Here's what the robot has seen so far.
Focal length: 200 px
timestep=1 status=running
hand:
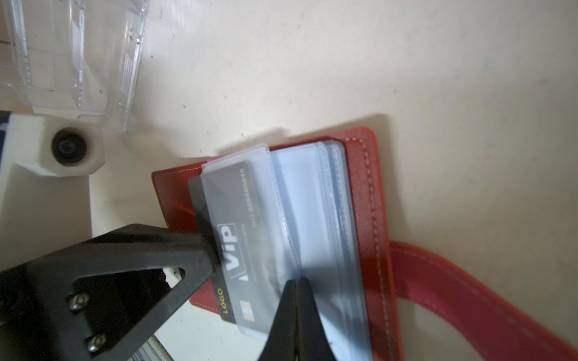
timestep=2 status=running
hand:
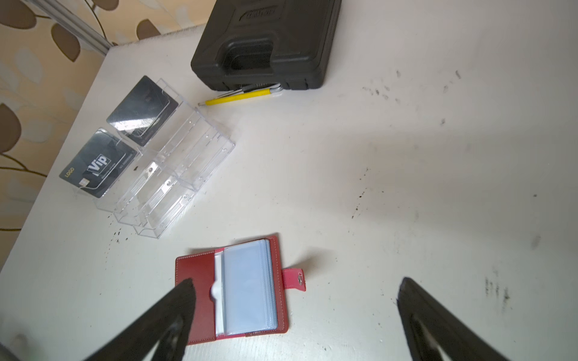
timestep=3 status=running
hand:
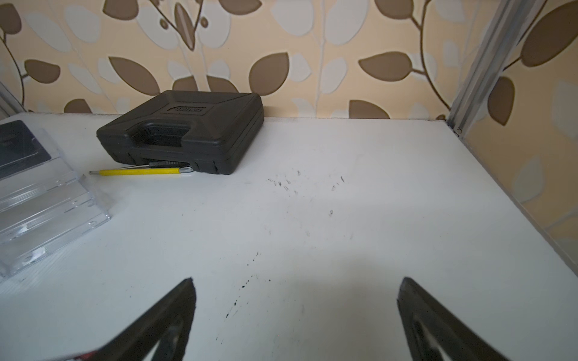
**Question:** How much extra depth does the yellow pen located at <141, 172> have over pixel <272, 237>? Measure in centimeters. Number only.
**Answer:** 9.0

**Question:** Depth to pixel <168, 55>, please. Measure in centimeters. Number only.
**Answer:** 44.9

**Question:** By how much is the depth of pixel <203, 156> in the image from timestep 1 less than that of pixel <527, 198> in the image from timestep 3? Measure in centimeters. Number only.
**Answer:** 15.2

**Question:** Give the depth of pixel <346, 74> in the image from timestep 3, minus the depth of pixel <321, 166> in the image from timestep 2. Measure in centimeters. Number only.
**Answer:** 15.5

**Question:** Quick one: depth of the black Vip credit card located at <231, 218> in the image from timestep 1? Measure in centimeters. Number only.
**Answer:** 10.9

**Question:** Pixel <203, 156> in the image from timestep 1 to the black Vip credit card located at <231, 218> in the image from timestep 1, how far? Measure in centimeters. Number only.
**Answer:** 3.9

